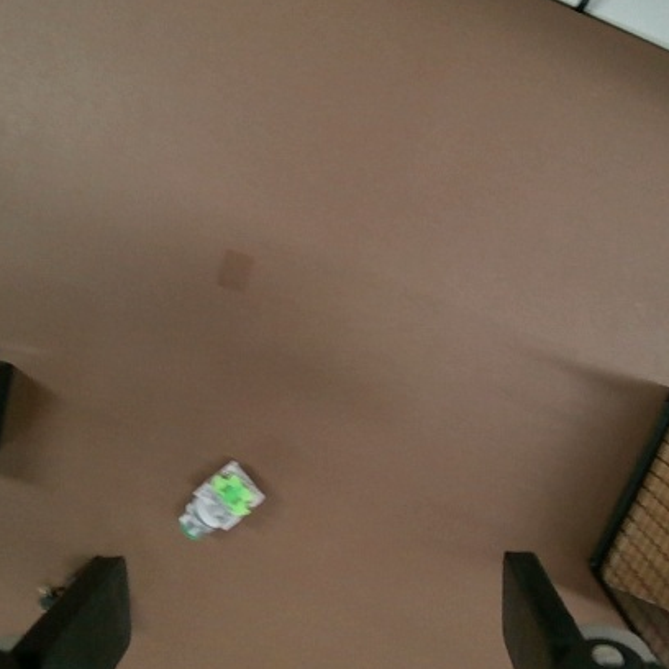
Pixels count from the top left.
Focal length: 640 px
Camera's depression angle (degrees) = 83
